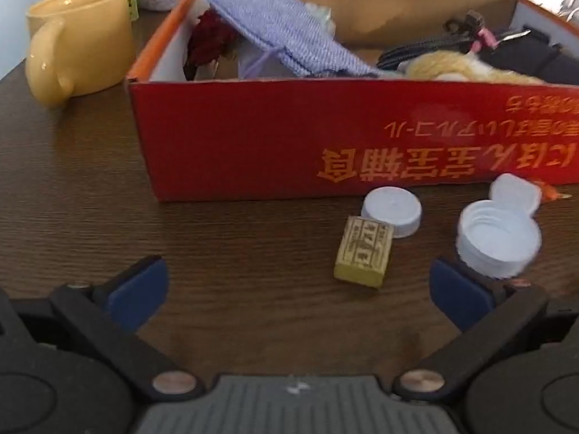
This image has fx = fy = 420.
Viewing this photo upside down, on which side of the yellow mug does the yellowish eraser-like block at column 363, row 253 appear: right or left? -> left
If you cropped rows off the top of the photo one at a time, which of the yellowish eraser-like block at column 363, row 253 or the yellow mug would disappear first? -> the yellow mug
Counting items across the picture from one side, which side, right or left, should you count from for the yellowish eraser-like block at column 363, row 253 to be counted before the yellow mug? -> right
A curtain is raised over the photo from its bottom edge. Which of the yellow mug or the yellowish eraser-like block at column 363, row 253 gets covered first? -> the yellowish eraser-like block
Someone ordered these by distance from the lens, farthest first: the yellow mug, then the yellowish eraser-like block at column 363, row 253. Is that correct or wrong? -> correct
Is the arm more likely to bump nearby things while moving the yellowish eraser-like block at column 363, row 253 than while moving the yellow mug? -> no
